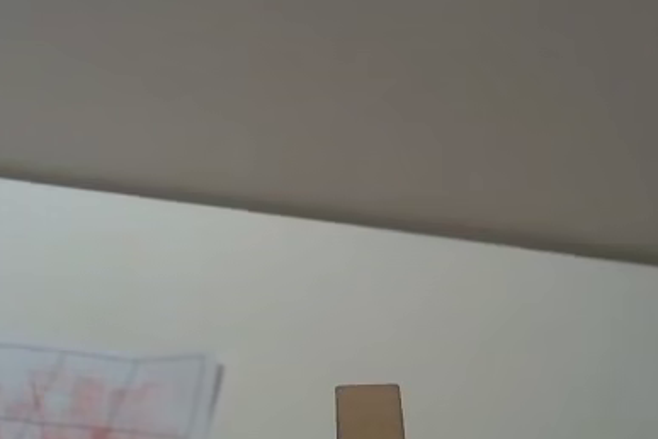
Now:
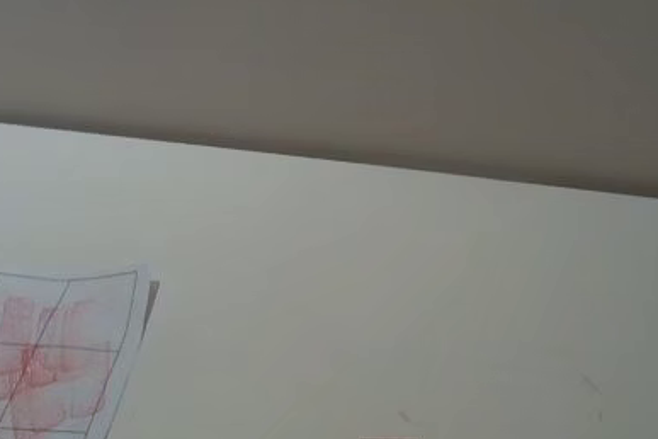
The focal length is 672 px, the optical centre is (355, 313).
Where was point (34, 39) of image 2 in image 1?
[108, 117]
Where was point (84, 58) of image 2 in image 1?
[154, 136]
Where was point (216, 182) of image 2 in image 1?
[279, 263]
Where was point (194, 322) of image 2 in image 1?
[260, 410]
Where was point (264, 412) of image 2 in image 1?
out of view
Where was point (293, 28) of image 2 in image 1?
[360, 117]
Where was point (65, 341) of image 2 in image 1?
[134, 425]
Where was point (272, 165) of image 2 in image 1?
[333, 246]
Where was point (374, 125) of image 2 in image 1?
[434, 209]
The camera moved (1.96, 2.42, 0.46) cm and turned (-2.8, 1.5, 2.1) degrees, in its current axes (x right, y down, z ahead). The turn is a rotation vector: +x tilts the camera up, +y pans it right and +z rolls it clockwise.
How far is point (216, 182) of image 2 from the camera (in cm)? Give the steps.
Match in image 1: (279, 263)
Lens distortion: small
Corrected for the turn = (279, 263) rotated by (2.8, -1.5, -2.1) degrees = (258, 233)
Parallax in y = 233 - 182 = 51 px
Pixels from centre = 233 - 313 = -80 px
Depth = (focal length * move down - pixels from centre * move ahead) / parallax = (672 * 2.42 - (-80) * 0.46) / 51 = (1626.24 - (-36.8)) / 51 = 1663.04 / 51 = 32.6 cm
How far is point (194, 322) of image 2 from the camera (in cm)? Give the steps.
Match in image 1: (260, 410)
Lens distortion: small
Corrected for the turn = (260, 410) rotated by (2.8, -1.5, -2.1) degrees = (246, 381)
Parallax in y = 381 - 322 = 59 px
Pixels from centre = 381 - 313 = 68 px
Depth = (focal length * move down - pixels from centre * move ahead) / parallax = (672 * 2.42 - 68 * 0.46) / 59 = (1626.24 - 31.28) / 59 = 1594.96 / 59 = 27.0 cm
